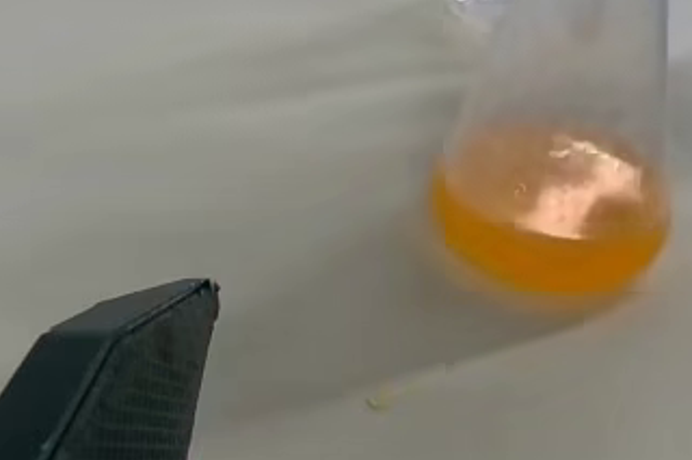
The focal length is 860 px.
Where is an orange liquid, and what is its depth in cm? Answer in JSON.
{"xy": [559, 212], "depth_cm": 25.4}
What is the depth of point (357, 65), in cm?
37.6
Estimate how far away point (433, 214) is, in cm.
28.5
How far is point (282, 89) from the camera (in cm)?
35.1
